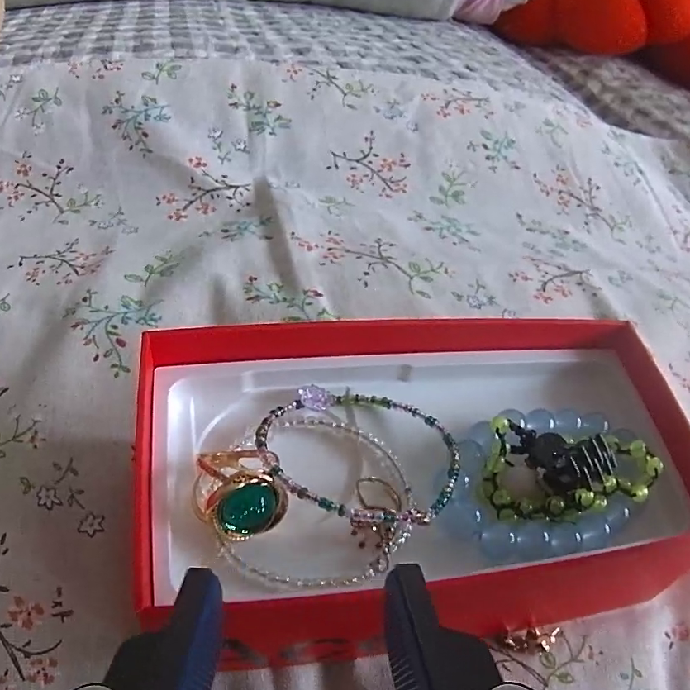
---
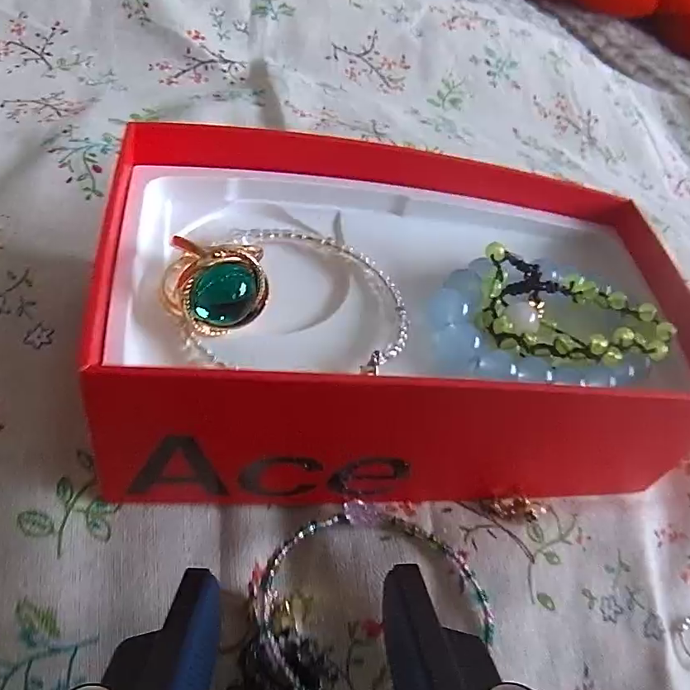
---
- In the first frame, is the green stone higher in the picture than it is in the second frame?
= no
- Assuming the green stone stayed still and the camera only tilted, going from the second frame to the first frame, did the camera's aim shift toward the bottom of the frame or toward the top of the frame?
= toward the top of the frame
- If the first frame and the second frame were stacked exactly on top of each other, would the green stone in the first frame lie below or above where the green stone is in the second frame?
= below
